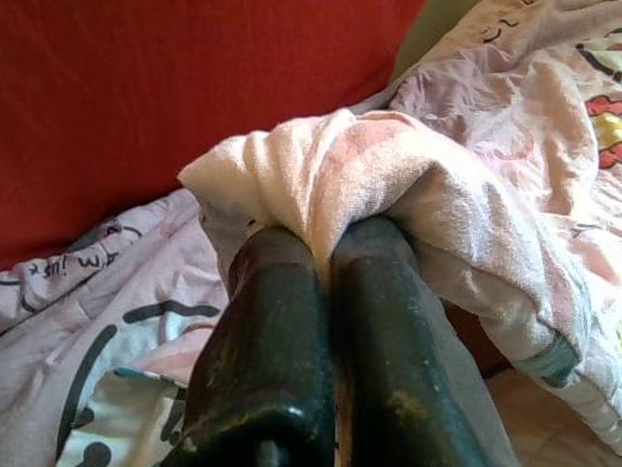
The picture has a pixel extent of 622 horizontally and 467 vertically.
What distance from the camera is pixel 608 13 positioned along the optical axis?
0.765 m

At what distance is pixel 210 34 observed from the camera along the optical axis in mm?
395

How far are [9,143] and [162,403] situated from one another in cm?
21.3

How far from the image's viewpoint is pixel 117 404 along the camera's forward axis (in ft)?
1.198

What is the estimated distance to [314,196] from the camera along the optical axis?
0.084 meters

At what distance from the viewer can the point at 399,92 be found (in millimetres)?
654

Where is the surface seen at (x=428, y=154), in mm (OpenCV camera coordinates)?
(22, -15, 92)

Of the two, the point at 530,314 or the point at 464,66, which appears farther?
the point at 464,66

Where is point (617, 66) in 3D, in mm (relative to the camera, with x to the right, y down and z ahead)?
(419, -229, 680)

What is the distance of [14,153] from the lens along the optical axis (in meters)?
0.354

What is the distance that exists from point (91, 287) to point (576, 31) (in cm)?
75.4

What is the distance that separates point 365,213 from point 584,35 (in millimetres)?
820

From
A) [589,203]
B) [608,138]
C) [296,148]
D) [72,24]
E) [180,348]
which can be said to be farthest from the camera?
[608,138]

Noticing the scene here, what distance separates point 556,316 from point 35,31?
32.4 cm

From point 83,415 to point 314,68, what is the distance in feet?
1.282

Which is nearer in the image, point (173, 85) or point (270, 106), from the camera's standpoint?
point (173, 85)

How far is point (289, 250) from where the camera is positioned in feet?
0.253

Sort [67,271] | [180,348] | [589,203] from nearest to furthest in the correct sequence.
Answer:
[180,348]
[67,271]
[589,203]

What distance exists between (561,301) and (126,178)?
0.416m

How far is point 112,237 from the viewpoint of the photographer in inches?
17.67

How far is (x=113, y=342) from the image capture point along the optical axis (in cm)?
39.0

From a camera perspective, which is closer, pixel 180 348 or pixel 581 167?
pixel 180 348

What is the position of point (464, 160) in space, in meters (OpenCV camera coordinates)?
(0.031, -0.015, 0.100)
